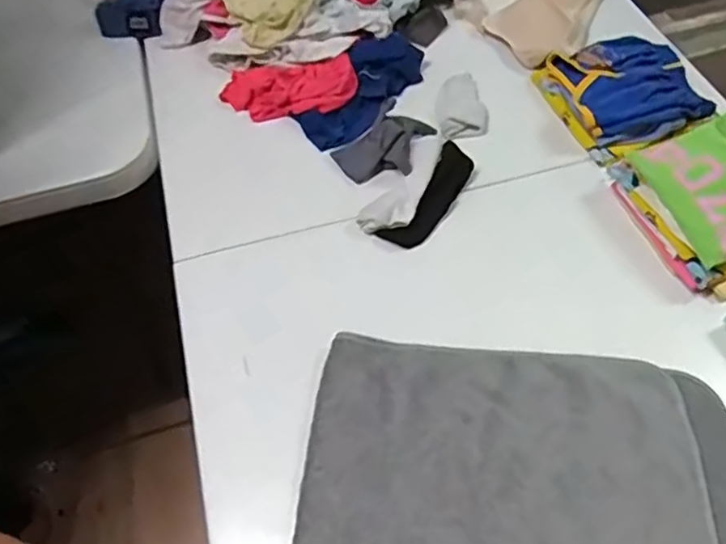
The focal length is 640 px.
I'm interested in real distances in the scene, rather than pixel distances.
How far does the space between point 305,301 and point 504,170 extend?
0.30m

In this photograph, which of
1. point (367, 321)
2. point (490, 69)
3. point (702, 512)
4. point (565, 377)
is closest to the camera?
point (702, 512)

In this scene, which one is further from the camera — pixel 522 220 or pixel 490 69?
pixel 490 69

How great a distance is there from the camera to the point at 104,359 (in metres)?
1.16

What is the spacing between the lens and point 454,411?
23.66 inches

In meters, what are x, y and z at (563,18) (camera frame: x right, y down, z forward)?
(0.306, -0.388, 0.946)

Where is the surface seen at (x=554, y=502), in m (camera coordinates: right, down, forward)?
(0.165, 0.197, 0.555)

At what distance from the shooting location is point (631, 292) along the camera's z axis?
68.8 cm

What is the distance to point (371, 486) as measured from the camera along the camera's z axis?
1.865 ft

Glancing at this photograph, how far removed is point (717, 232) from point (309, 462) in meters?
0.47

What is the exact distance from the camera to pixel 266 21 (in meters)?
0.86

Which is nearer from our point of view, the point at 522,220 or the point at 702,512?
the point at 702,512

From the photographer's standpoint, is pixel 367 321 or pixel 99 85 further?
pixel 99 85

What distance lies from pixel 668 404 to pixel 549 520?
0.524ft

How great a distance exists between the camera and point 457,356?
635mm

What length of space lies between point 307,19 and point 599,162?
1.444ft

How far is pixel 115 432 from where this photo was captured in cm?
133.6

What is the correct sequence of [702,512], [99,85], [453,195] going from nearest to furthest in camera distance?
1. [702,512]
2. [453,195]
3. [99,85]

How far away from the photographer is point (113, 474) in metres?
1.33

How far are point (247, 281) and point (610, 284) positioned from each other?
1.308 ft

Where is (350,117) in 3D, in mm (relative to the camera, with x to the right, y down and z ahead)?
(-17, -206, 841)

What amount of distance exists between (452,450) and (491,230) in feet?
0.89

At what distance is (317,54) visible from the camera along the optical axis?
0.86m
